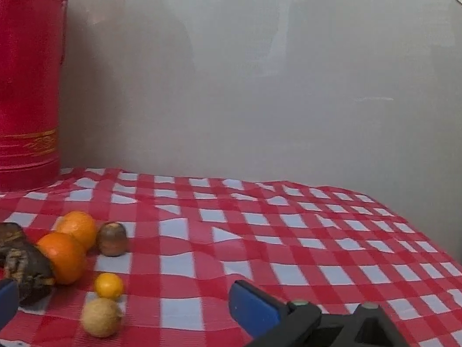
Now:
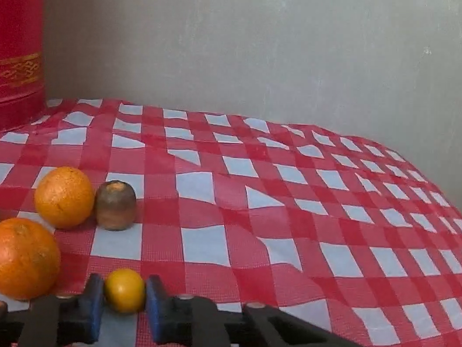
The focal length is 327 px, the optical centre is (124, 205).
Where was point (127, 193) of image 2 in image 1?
[121, 229]
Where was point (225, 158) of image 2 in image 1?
[201, 210]
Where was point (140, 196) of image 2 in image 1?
[131, 236]
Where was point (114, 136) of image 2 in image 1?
[114, 195]
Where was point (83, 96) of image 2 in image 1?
[89, 165]
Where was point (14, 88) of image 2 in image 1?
[36, 157]
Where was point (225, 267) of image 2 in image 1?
[191, 278]
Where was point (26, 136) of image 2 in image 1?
[45, 195]
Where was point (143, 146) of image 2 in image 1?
[135, 202]
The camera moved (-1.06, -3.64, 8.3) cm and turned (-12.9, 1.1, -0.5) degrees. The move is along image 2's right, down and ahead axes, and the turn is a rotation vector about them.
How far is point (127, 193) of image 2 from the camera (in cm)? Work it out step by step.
Same point in image 1: (121, 229)
Lens distortion: small
With the camera's turn undone = (121, 229) rotated by (12.9, -1.1, 0.5) degrees = (115, 155)
Parallax in y = 155 - 193 = -38 px
Pixels from centre = 155 - 205 = -50 px
Depth = (focal length × move down - pixels from centre × move ahead) / parallax = (327 × (-3.64) - (-50) × 8.3) / (-38) = (-1190.28 - (-415)) / (-38) = -775.28 / (-38) = 20.4 cm
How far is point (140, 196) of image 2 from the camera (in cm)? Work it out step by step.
Same point in image 1: (131, 236)
Lens distortion: small
With the camera's turn undone = (131, 236) rotated by (12.9, -1.1, 0.5) degrees = (125, 162)
Parallax in y = 162 - 196 = -34 px
Pixels from centre = 162 - 205 = -43 px
Depth = (focal length × move down - pixels from centre × move ahead) / parallax = (327 × (-3.64) - (-43) × 8.3) / (-34) = (-1190.28 - (-356.9)) / (-34) = -833.38 / (-34) = 24.5 cm
